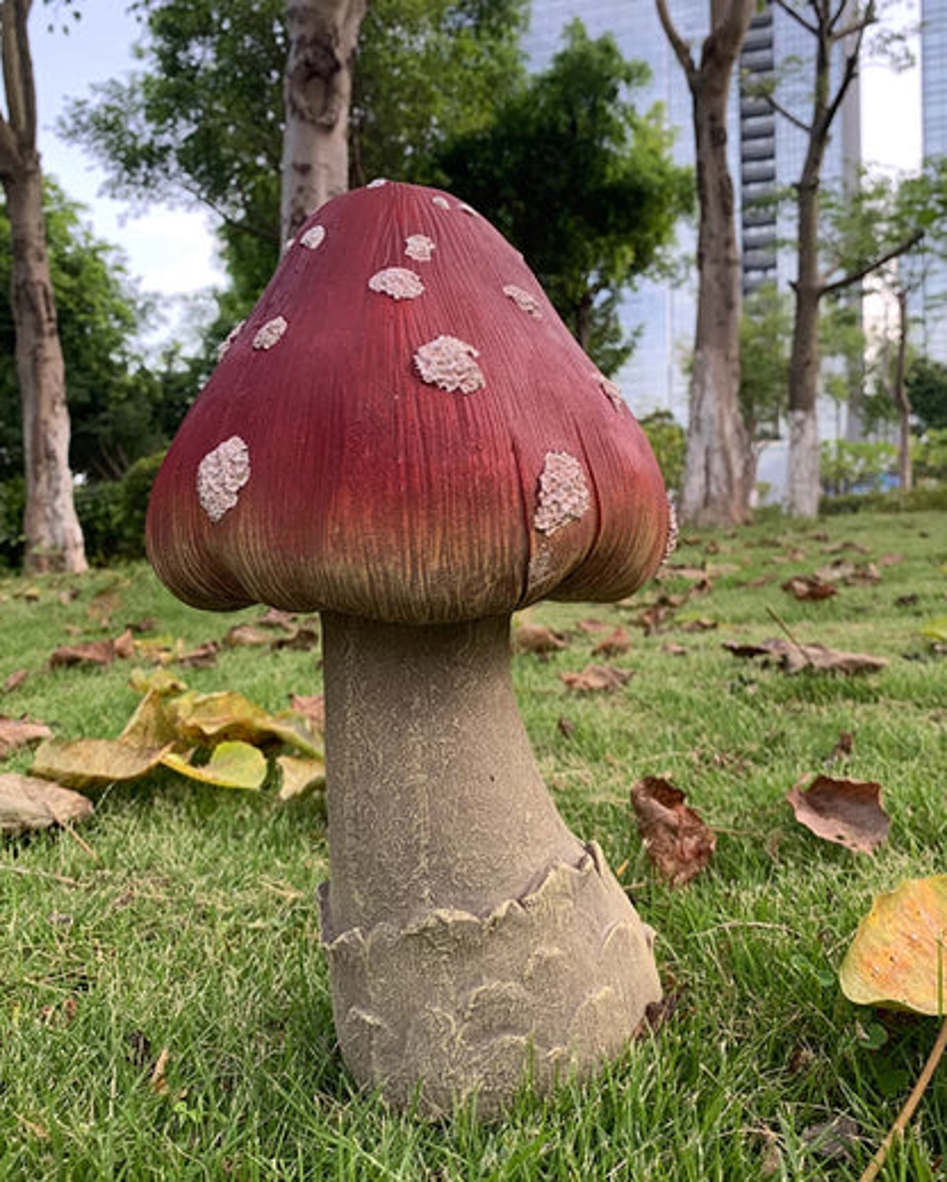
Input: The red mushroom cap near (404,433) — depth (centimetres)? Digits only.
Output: 47.8
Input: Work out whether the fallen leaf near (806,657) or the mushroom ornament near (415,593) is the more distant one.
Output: fallen leaf
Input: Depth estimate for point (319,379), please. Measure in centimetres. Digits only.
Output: 48.7
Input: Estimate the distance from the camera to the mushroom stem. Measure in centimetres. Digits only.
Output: 53.0
